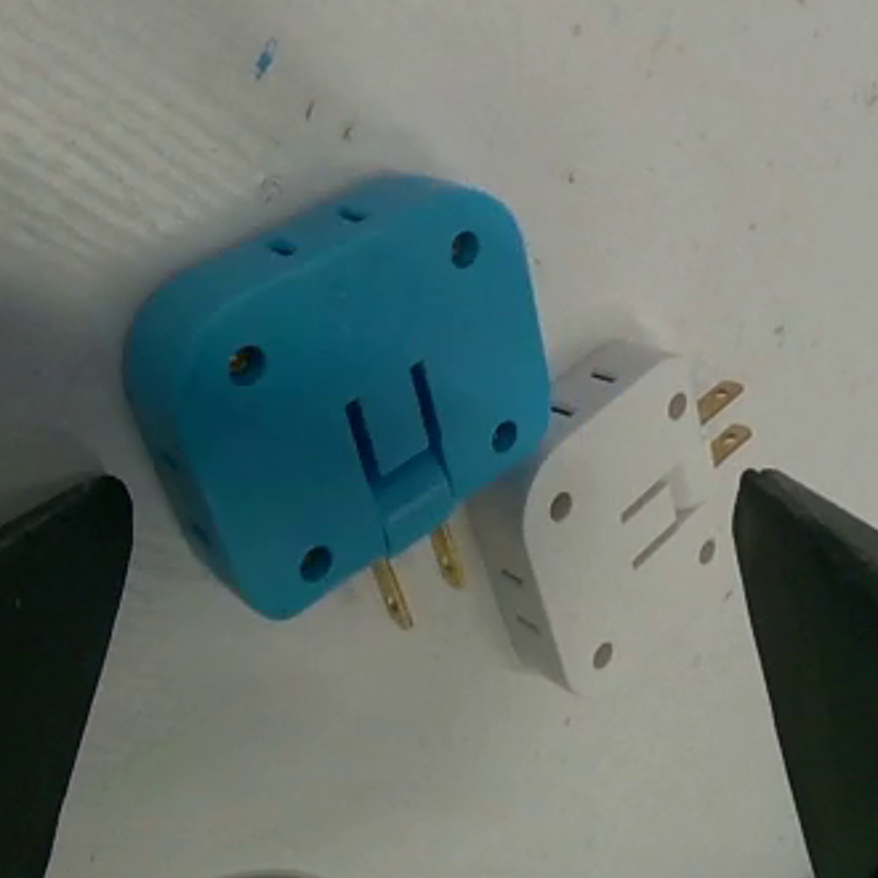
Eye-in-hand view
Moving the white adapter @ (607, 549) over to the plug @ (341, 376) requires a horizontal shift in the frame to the left.
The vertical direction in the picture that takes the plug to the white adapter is down.
